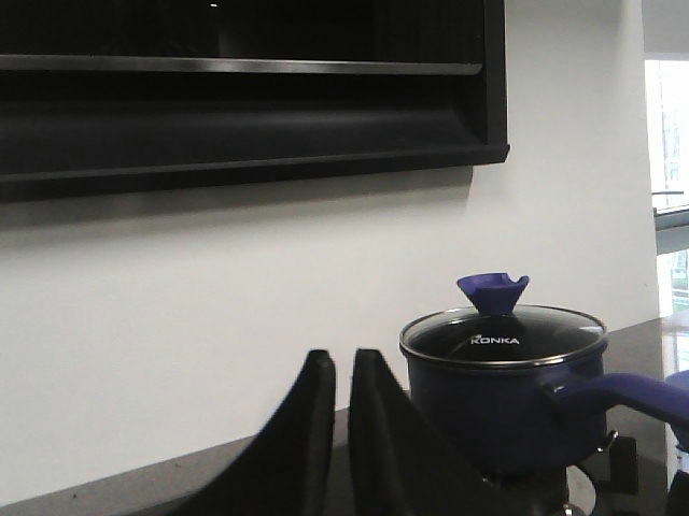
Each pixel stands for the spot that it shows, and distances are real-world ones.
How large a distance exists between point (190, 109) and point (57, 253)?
0.20m

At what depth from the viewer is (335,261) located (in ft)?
2.21

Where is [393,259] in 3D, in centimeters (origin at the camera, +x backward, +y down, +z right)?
(-71.0, 3.1, 6.5)

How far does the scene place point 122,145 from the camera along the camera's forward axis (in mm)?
527

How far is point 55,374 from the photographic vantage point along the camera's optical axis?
0.54m

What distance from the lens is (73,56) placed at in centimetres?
48.6

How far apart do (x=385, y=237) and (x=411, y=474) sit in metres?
0.64

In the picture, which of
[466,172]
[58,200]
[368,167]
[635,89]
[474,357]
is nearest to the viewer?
[474,357]

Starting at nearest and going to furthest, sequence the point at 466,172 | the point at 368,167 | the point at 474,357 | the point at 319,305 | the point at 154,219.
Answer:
the point at 474,357, the point at 154,219, the point at 368,167, the point at 319,305, the point at 466,172

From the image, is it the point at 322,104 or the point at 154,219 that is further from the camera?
the point at 322,104

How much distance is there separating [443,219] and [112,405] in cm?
46.8

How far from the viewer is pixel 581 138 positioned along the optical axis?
0.85 metres

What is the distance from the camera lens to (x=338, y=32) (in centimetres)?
66.1

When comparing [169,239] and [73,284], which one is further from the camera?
[169,239]

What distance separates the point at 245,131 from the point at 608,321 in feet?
2.23

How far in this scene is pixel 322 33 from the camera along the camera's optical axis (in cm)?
65.2

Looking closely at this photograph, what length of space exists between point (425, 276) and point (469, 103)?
9.40 inches

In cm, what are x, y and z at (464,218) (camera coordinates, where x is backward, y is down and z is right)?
(-75.8, -2.5, 17.0)

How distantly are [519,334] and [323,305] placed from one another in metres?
0.30

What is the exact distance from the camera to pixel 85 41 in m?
0.54

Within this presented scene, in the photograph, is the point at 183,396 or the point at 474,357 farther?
the point at 183,396

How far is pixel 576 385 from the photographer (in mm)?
347

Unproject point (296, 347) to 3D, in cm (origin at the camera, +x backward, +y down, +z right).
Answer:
(-65.6, 13.8, -6.0)
